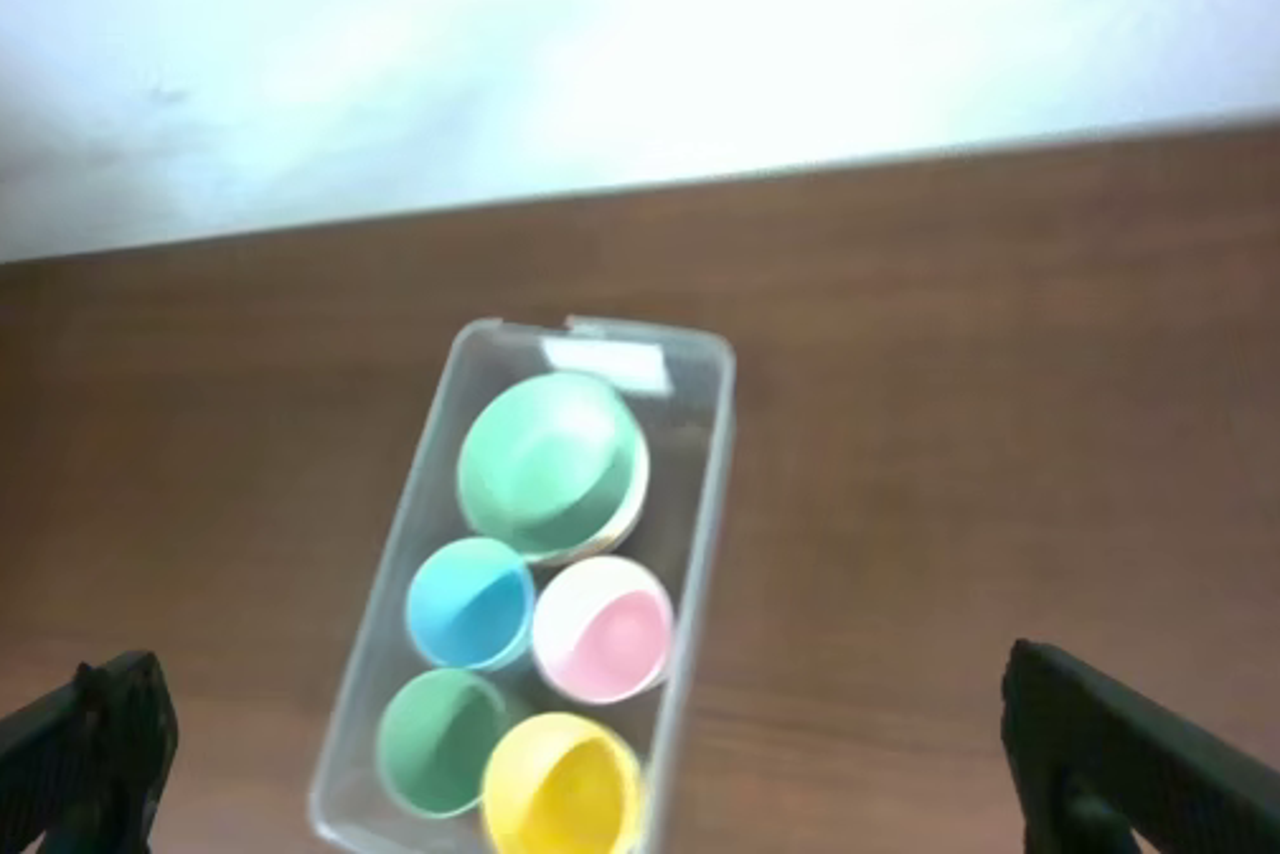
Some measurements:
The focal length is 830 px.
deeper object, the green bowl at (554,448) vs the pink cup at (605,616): the green bowl
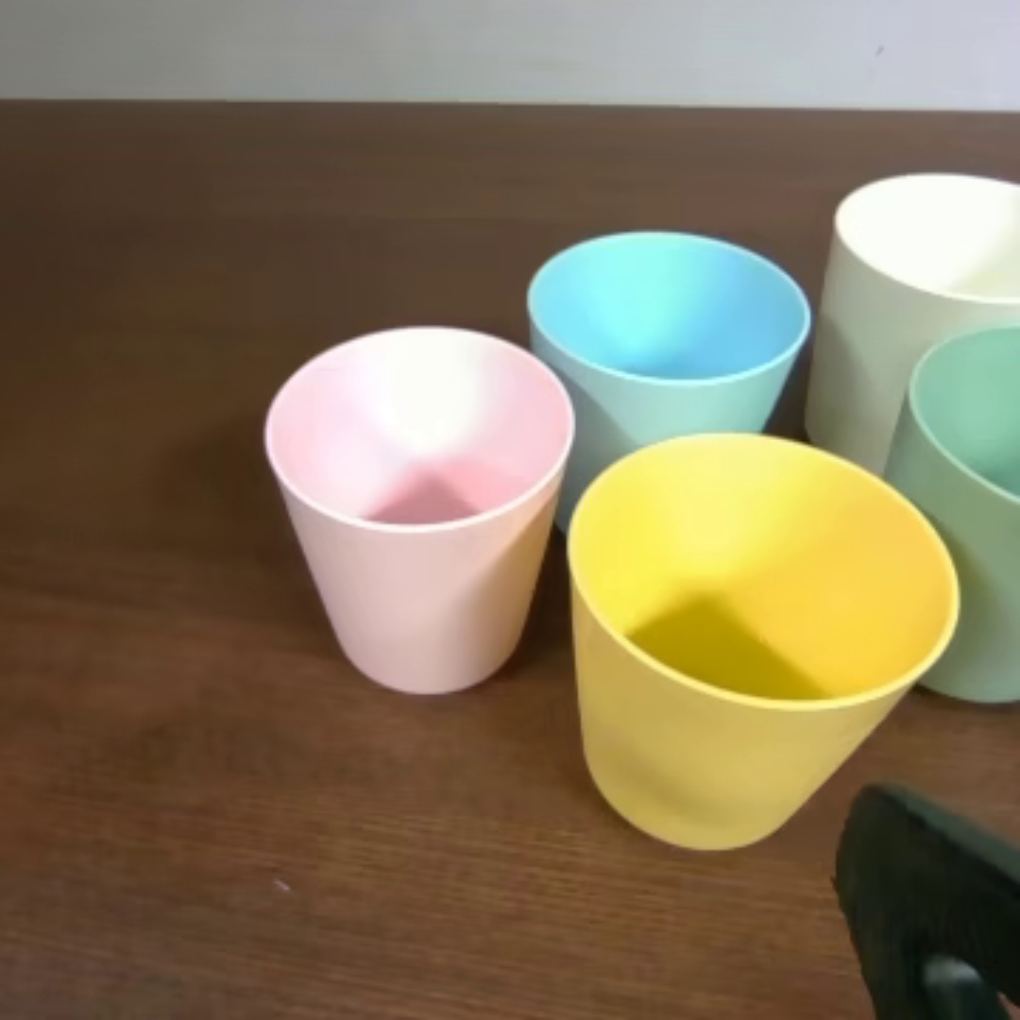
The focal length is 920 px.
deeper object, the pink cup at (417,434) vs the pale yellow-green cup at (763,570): the pink cup
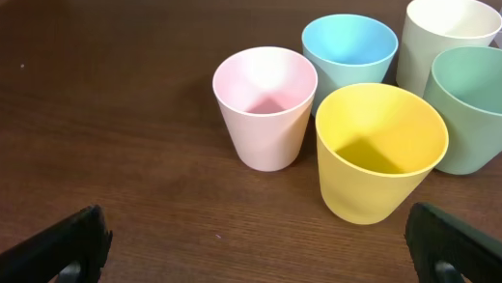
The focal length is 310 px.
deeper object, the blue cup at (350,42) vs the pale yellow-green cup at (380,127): the blue cup
